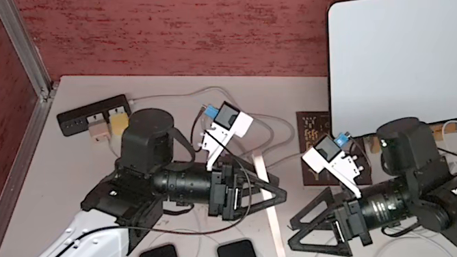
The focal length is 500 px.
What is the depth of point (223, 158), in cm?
70.0
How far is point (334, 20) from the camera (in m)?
0.948
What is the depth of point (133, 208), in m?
0.589
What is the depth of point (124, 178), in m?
0.632
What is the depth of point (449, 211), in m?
0.564
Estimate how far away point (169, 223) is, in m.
0.995
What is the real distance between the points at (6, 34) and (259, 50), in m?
0.573
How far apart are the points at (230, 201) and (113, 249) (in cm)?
15.2
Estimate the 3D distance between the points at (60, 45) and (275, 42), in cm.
51.3
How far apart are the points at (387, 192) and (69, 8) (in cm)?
82.2
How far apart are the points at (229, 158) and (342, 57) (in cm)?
37.9
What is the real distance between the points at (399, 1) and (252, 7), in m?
0.322
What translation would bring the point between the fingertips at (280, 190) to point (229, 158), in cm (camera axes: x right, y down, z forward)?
-7.3, -4.4, 2.0
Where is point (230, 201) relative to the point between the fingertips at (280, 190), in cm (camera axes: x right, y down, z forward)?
-6.7, 0.6, -6.4
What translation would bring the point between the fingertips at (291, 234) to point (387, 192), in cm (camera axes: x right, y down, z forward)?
12.3, -6.3, -3.6
